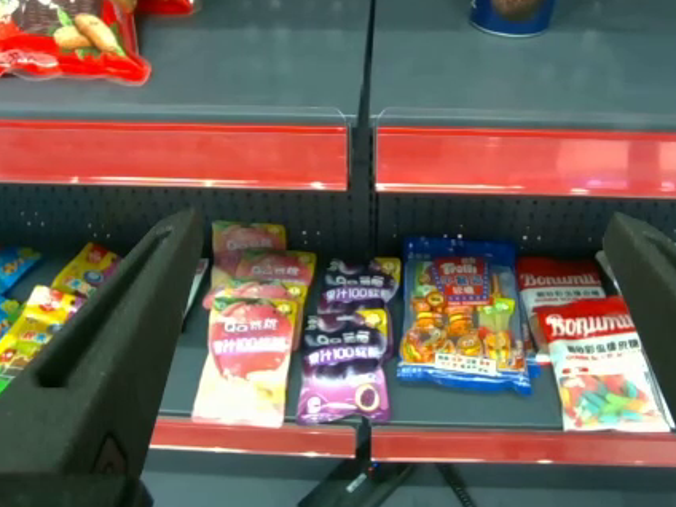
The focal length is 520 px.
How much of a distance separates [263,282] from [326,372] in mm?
162

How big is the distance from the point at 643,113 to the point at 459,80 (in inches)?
4.64

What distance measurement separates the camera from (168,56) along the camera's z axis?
1.314 ft

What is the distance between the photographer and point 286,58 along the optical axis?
0.39 metres

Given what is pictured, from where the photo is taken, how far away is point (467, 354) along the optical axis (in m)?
0.63

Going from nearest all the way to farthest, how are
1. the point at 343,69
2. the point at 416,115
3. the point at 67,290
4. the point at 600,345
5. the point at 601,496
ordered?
the point at 416,115 < the point at 343,69 < the point at 600,345 < the point at 67,290 < the point at 601,496

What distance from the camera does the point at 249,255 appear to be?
77.8 centimetres

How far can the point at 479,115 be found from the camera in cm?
32.0

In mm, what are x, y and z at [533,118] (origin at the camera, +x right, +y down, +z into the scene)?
(119, -82, 314)

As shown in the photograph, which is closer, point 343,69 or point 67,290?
point 343,69

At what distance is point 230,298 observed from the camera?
0.70 metres

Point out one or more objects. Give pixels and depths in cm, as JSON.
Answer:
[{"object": "sweet packets", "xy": [337, 356], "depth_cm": 65.0}]

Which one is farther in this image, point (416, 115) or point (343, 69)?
point (343, 69)

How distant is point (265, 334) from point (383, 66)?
38.5 centimetres

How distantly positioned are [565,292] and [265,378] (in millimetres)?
409

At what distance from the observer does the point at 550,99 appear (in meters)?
0.33

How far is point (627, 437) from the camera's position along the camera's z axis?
58.6cm

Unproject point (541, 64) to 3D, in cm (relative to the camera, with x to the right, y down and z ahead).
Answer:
(14.8, -13.7, 37.3)
